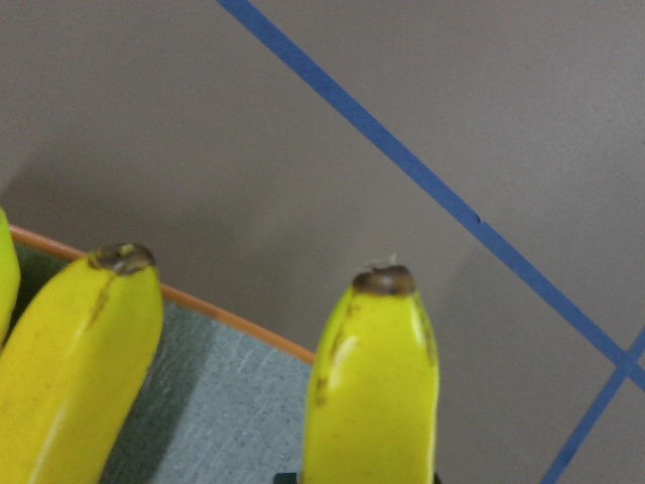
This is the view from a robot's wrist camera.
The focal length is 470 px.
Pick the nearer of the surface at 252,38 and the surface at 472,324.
The surface at 252,38.
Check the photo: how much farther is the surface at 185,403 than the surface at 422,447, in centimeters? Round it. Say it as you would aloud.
Six centimetres.
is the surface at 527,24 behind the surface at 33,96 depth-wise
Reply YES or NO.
YES.
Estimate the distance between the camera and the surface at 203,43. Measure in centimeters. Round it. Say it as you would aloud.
Twenty-one centimetres.
